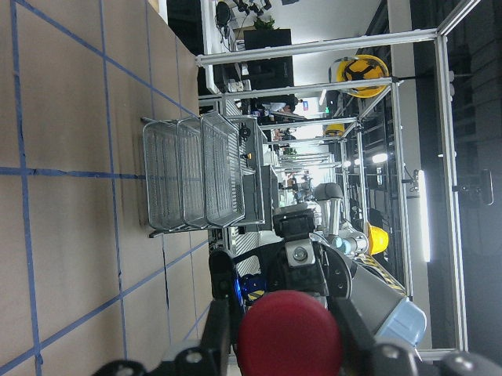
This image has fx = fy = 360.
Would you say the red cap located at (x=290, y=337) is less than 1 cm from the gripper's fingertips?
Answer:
No.
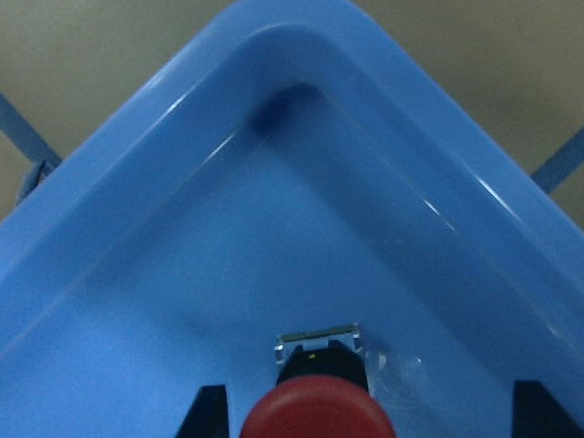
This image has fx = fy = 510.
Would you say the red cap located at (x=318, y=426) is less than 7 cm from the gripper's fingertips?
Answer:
Yes.
